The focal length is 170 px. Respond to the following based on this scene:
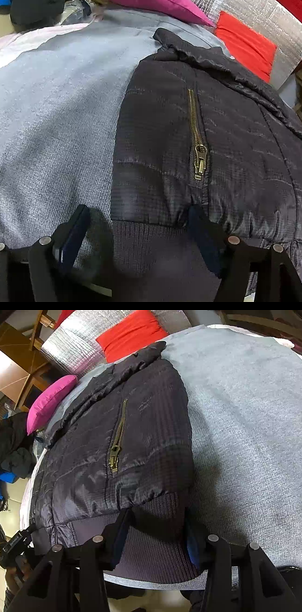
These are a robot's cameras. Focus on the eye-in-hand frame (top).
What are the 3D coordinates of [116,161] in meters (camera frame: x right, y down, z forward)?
(-0.025, 0.008, 0.118)

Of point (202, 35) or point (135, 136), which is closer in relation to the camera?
point (135, 136)

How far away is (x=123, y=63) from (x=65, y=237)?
23.1cm

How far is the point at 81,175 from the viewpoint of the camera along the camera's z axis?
11.8 cm

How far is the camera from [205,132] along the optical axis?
0.166 metres

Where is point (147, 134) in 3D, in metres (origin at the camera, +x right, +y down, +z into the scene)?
(-0.003, -0.013, 0.137)

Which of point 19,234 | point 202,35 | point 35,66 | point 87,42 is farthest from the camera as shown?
point 202,35

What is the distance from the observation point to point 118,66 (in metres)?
0.211

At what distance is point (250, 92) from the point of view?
29.8 centimetres

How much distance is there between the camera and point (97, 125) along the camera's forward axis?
143 mm

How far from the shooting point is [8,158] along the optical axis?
10.0 cm

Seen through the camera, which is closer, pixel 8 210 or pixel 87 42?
pixel 8 210

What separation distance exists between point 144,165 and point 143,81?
4.56 inches

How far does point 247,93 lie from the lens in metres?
0.297

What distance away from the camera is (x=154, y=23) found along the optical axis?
1.474 ft

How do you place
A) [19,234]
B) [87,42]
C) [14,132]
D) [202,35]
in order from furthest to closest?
[202,35] > [87,42] > [14,132] > [19,234]

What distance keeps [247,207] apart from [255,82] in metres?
0.298

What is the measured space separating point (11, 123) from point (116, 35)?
0.332m

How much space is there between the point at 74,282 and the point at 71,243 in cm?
4.4

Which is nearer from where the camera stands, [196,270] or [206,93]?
[196,270]

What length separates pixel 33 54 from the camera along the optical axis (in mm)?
204

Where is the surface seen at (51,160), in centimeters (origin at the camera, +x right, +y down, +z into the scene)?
(-7.6, 0.6, 11.3)

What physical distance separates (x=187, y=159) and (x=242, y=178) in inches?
2.53
